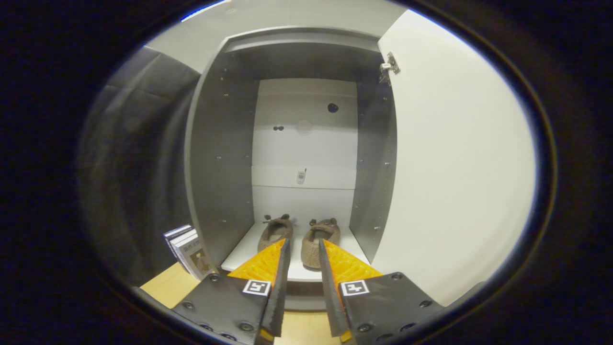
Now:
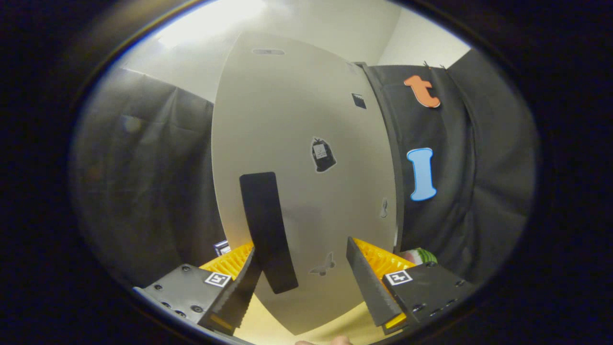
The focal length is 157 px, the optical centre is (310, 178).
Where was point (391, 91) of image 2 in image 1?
hidden
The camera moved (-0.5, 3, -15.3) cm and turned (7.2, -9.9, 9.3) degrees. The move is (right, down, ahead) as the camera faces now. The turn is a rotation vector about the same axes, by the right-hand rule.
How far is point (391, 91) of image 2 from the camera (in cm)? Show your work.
In image 1: hidden, so can't triangulate
Depth by eye ≈ 74.2 cm
